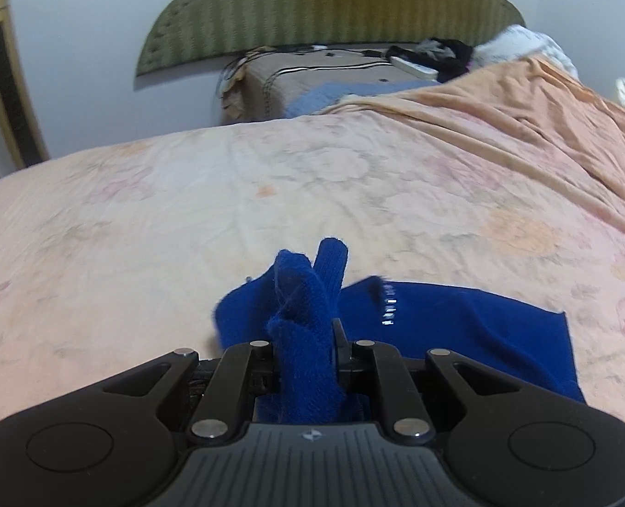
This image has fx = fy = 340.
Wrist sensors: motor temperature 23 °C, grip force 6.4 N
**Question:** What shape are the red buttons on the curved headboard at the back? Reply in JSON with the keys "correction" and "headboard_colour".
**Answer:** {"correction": "The curved headboard has no red buttons that can be seen; it looks green with a ribbed pattern.", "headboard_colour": "green"}

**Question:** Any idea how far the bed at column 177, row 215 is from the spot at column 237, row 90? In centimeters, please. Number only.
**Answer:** 91.9

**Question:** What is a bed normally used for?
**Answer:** A bed is normally used for sleeping or resting.

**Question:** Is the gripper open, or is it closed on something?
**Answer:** The gripper is closed on a piece of fabric.

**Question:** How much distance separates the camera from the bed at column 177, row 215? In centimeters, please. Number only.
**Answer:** 37.6

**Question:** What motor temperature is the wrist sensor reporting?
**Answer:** The motor temperature is 23 °C.

